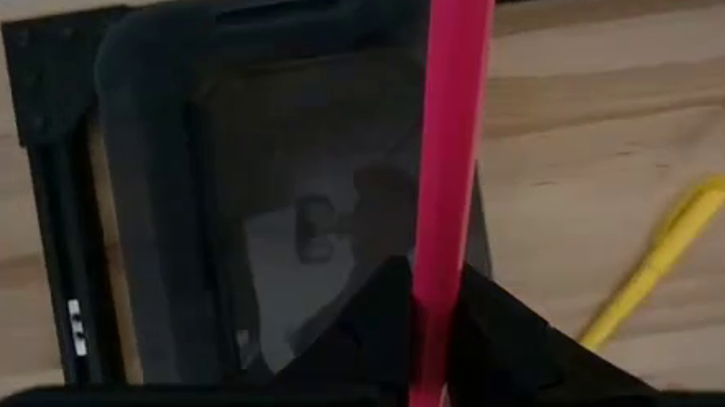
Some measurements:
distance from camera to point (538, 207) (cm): 27
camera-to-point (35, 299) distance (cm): 29
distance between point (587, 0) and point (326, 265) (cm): 19
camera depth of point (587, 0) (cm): 26
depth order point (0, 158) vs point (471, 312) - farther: point (0, 158)
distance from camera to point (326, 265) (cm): 27
